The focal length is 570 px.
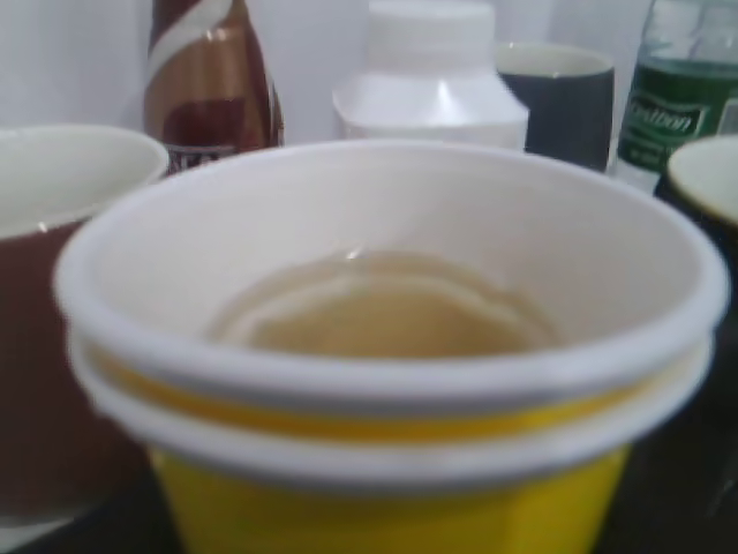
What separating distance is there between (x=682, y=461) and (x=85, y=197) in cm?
17.3

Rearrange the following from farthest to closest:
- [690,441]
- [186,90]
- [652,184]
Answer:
[652,184], [186,90], [690,441]

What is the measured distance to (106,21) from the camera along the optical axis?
0.942 ft

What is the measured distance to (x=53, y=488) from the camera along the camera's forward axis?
5.49 inches

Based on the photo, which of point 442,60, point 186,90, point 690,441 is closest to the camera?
point 690,441

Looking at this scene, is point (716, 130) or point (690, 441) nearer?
point (690, 441)

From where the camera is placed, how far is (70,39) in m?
0.28

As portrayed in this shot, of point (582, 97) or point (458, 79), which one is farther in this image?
point (582, 97)

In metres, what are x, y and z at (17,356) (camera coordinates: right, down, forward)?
(-0.075, 0.021, 0.123)

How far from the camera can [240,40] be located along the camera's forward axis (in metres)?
0.23

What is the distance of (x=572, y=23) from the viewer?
376 mm

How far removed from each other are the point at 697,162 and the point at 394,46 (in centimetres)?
8.8

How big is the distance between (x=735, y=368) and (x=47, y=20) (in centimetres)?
31.2

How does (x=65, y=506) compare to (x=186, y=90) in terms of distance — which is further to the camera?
(x=186, y=90)

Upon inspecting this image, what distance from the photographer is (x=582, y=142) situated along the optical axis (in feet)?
0.87

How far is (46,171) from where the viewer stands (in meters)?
0.18

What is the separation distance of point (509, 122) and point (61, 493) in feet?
0.50

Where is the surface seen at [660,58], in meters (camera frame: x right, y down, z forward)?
(0.148, -0.102, 0.292)

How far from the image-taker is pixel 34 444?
133mm

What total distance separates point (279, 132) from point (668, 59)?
200 millimetres

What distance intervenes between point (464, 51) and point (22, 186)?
140mm

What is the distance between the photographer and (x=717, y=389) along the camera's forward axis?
0.346 ft

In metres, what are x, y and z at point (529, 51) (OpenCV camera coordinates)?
(0.085, -0.109, 0.302)
